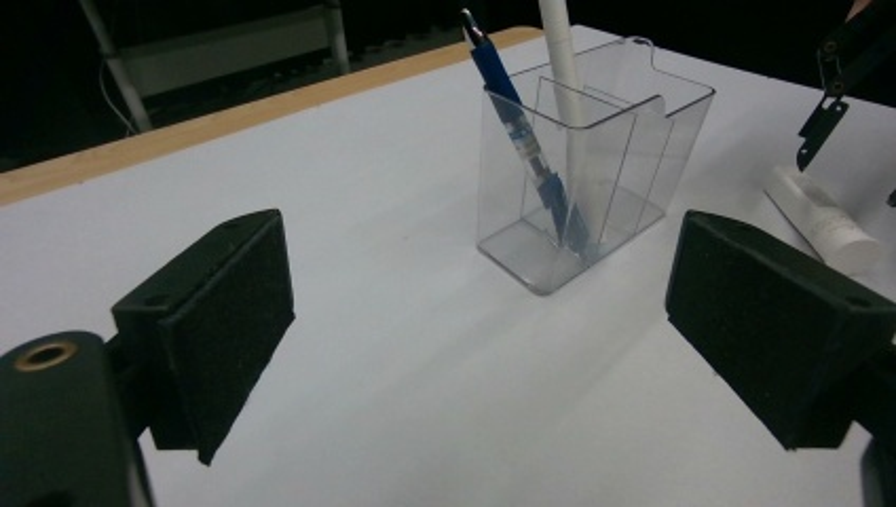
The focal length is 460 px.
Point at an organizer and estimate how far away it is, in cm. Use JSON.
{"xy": [613, 146], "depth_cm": 21.3}
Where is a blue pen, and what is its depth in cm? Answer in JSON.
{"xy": [571, 229], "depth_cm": 23.0}
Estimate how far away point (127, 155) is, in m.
0.42
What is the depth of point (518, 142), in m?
0.22
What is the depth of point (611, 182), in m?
0.23
